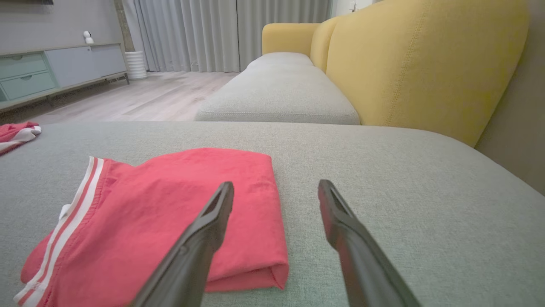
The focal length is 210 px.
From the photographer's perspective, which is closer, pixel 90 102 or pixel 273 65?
pixel 273 65

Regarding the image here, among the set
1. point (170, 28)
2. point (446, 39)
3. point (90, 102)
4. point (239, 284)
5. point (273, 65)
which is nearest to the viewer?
point (239, 284)

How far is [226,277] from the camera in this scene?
0.166m

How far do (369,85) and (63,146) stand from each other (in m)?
0.792

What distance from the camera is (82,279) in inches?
6.01

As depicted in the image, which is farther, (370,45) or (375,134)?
(370,45)

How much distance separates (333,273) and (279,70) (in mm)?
1180

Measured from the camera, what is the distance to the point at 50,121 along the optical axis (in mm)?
1581

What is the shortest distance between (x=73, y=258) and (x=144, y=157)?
18.5 cm

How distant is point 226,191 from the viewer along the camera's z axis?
0.100 meters

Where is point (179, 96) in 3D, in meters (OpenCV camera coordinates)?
(-0.979, -0.771, 2.186)

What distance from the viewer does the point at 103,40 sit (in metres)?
2.697

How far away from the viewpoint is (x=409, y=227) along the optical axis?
21.6cm

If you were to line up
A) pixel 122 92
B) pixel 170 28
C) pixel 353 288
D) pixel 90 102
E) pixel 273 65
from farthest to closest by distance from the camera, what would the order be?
pixel 170 28 → pixel 122 92 → pixel 90 102 → pixel 273 65 → pixel 353 288

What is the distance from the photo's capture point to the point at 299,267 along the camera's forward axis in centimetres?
18.2

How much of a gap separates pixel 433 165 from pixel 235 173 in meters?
0.303

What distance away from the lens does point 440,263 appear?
0.184 meters

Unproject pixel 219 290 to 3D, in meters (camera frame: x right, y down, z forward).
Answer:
(-0.043, 0.096, 0.166)

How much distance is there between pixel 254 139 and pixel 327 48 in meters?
1.511

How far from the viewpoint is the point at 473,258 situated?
0.618 ft

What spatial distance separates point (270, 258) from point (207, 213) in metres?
0.093

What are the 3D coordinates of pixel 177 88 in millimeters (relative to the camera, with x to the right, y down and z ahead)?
(-1165, -1000, 2551)

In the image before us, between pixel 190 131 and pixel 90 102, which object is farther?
pixel 90 102
